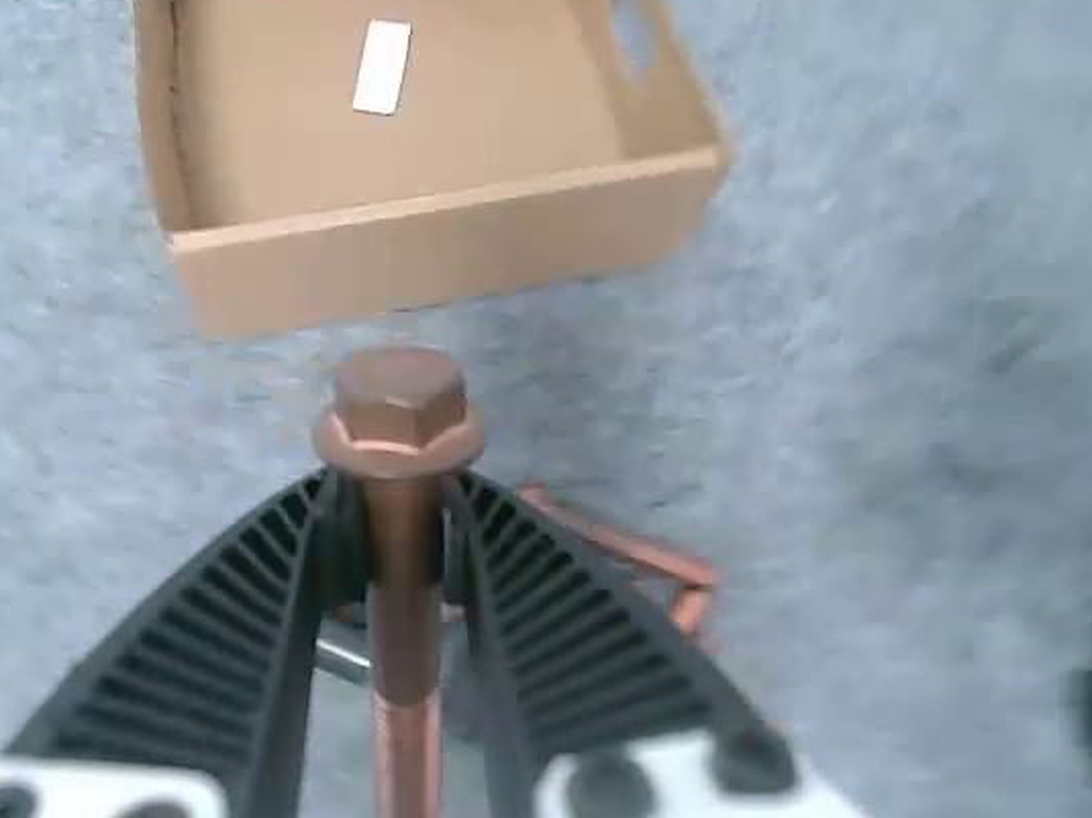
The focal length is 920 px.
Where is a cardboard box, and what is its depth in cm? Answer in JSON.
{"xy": [411, 245], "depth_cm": 31.2}
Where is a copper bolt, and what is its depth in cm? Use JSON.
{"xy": [394, 431], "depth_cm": 11.6}
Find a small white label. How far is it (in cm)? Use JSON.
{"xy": [382, 66], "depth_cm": 40.4}
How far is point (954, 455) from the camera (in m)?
0.342
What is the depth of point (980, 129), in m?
0.410
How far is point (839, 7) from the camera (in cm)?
43.8
